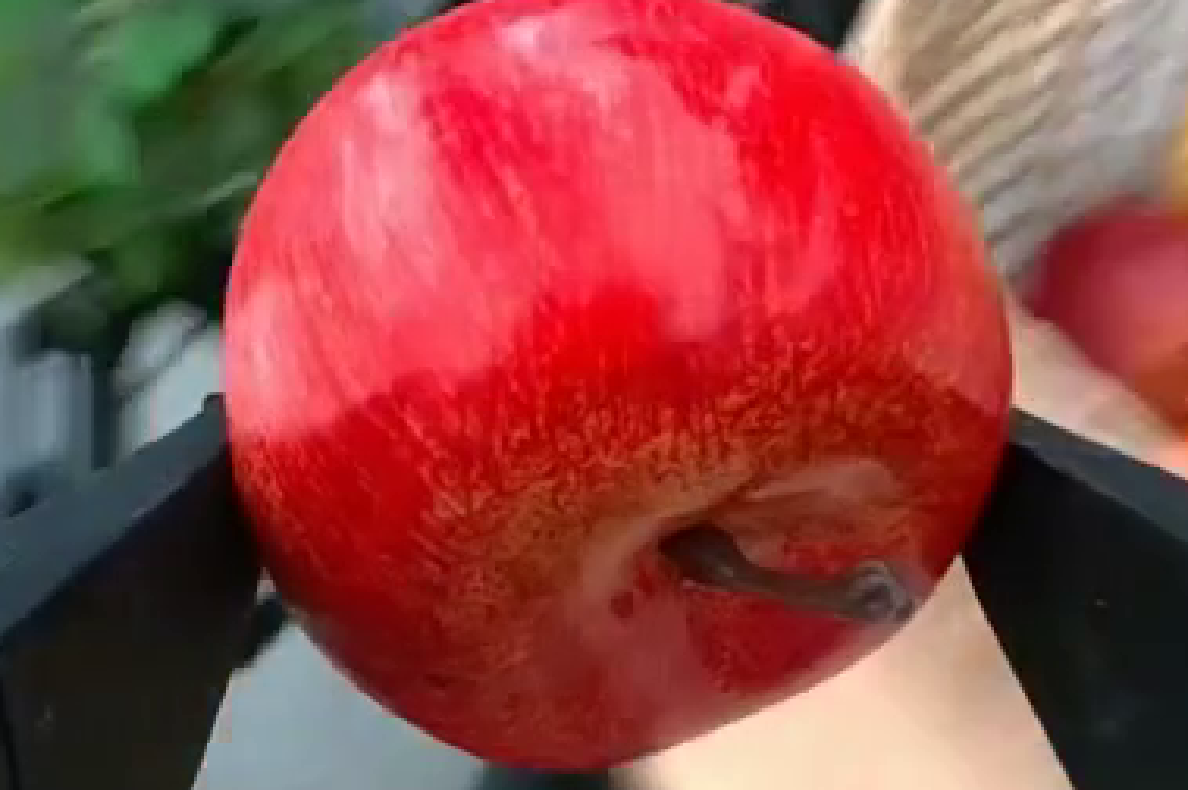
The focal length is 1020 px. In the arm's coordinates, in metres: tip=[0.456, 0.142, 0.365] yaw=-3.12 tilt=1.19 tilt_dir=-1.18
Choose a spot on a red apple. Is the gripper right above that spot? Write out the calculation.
Red apple: pixel (619, 321)
Going straight down, the gripper lands at: (624, 432)
Error right in the image ≈ 0.021 m
Error up in the image ≈ -0.010 m (measured parallel to the ground, though from here the point appears above the landing spot)
Image right, in the arm's axes = (cos(yaw), sin(yaw)) = (cos(-3.12), sin(-3.12)) = (-1.000, -0.022)
Image up, in the arm's axes = (-sin(yaw), cos(yaw)) = (0.022, -1.000)
Move = error right × image right + error up × image up = 0.021 × (-1.000, -0.022) + (-0.010) × (0.022, -1.000) = (-0.021, 0.010) m
Goal = tip + move = (0.456, 0.142) + (-0.021, 0.010) = (0.435, 0.152) m
Length of the move = √((-0.021)² + 0.010²) = 0.023 m
Lined up (within 0.02 m)? 0.023 ≥ 0.02, so no
